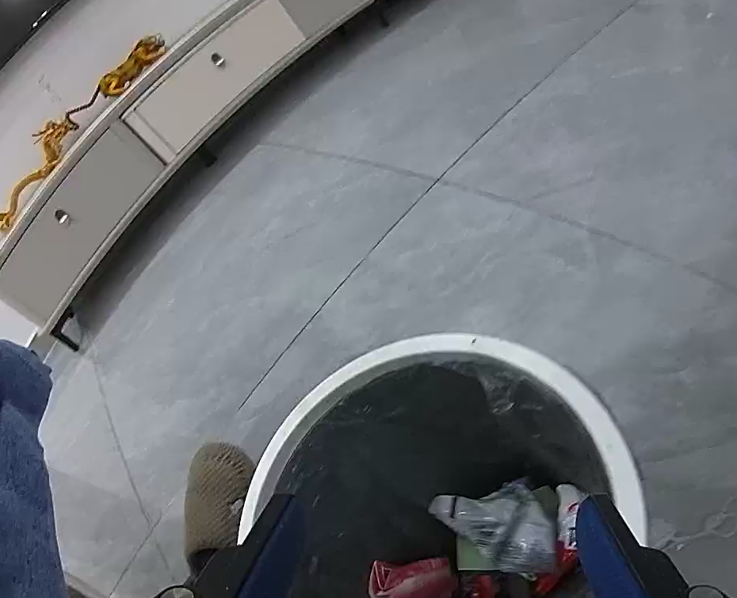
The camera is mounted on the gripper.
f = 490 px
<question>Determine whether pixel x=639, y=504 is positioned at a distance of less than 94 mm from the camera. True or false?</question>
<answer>false</answer>
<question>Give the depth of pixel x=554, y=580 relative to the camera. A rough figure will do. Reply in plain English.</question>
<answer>About 318 mm.</answer>
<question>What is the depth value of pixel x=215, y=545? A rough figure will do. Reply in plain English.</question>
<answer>Roughly 505 mm.</answer>
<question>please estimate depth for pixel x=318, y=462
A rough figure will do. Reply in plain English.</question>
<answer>The depth is 330 mm.</answer>
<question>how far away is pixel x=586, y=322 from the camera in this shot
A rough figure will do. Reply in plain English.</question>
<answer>Maybe 541 mm.</answer>
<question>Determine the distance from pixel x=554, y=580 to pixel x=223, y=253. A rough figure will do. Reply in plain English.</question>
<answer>It comes to 998 mm.</answer>
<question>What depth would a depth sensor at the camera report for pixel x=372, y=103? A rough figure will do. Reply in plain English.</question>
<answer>Estimated at 1205 mm.</answer>
